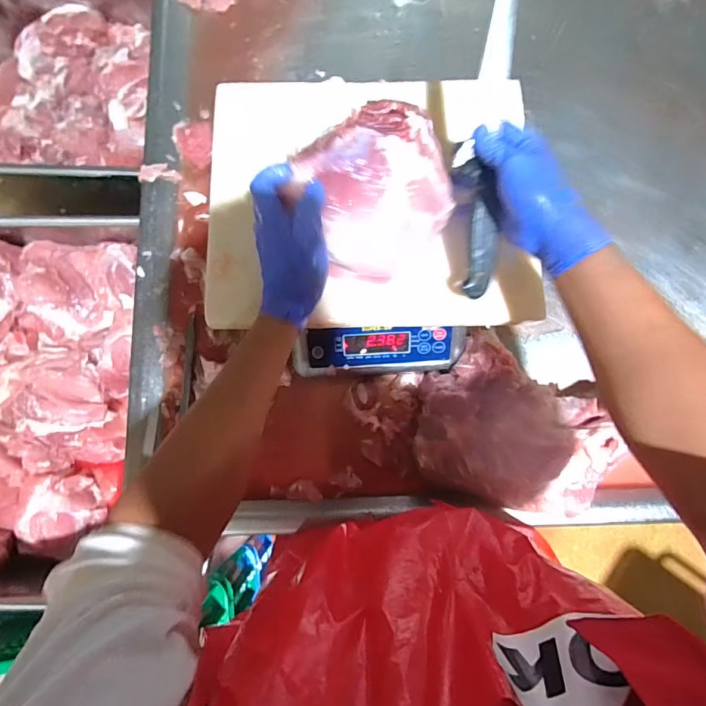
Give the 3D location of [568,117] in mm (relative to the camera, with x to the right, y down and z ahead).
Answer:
(337, -368, 682)

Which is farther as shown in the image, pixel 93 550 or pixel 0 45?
pixel 0 45

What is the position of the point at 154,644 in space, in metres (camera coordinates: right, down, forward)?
(-0.107, 0.157, 0.235)

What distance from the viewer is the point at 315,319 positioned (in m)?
0.47

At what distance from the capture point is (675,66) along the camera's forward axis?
0.69 meters

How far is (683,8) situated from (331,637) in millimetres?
1017

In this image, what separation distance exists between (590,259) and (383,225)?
0.575 feet

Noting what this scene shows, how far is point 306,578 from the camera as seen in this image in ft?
1.02

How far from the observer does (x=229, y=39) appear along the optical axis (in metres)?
0.69

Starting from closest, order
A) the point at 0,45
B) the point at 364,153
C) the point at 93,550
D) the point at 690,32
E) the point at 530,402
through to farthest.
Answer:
the point at 93,550 < the point at 364,153 < the point at 530,402 < the point at 690,32 < the point at 0,45

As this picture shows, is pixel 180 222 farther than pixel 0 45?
No

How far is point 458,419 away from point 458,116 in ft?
1.18

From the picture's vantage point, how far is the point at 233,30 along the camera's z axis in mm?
697

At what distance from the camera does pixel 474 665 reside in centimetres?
22.5

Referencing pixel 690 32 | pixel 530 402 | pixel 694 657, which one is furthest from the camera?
pixel 690 32

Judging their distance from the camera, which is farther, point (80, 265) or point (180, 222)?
point (80, 265)

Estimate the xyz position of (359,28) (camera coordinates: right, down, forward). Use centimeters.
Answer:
(1.0, -52.3, 70.4)

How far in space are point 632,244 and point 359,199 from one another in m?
0.48

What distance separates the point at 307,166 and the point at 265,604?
346mm

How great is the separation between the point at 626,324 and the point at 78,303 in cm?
88.2

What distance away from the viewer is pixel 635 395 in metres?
0.32

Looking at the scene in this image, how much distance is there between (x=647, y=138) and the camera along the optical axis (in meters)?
0.68

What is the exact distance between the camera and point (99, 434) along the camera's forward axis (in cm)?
86.4
